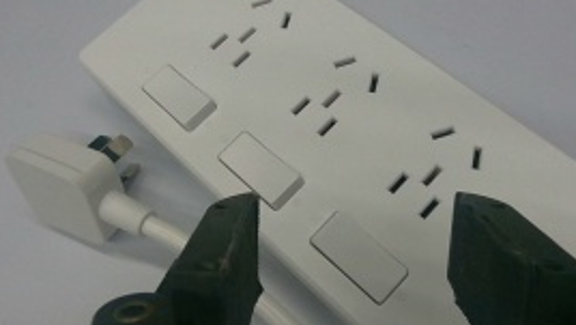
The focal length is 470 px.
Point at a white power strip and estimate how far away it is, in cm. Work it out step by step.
Position in the image: (301, 110)
Opposite edges: (305, 281), (453, 80)
Size in pixels = √((453 - 305)² + (281 - 80)²) = 250 px
Physical size ≈ 8.5 cm
Depth = focal length × physical size / size in pixels = 470 × 8.5 / 250 = 16.0 cm
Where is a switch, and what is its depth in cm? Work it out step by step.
Position in the image: (179, 97)
Opposite edges: (167, 110), (190, 85)
Size in pixels = √((190 - 167)² + (110 - 85)²) = 34 px
Physical size ≈ 1.3 cm
Depth = focal length × physical size / size in pixels = 470 × 1.3 / 34 = 18.0 cm
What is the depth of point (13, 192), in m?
0.193
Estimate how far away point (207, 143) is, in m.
0.163
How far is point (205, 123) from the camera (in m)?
0.166
